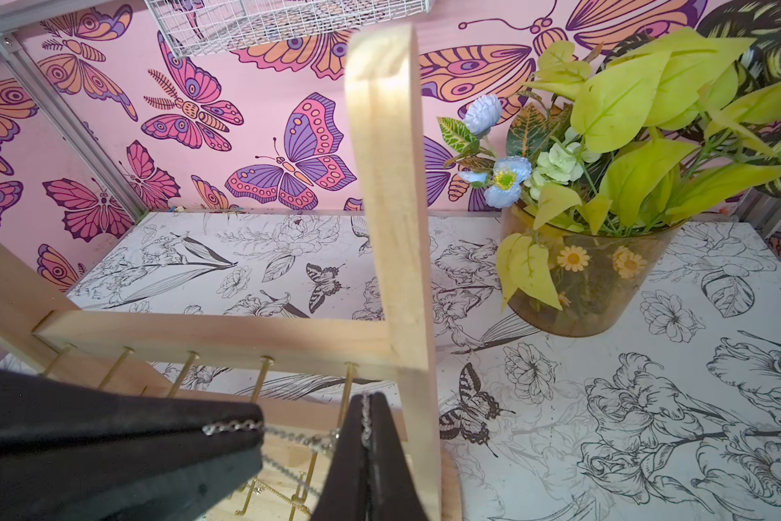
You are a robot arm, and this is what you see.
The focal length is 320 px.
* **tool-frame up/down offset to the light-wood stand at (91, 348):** Down 4.0 centimeters.
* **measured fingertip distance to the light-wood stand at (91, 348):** 16.4 centimeters.
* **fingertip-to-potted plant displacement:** Right 23.6 centimeters / up 2.3 centimeters / forward 19.5 centimeters.
